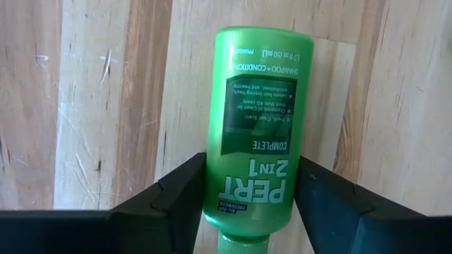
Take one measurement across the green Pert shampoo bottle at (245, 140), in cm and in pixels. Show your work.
Physical span ≈ 3.4 cm
Endpoints: (207, 138), (300, 145)
Apparent span = √((300 − 207)² + (145 − 138)²) = 93 px
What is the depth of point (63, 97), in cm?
8.6
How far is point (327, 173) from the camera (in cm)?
8.2
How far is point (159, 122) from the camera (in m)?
0.092
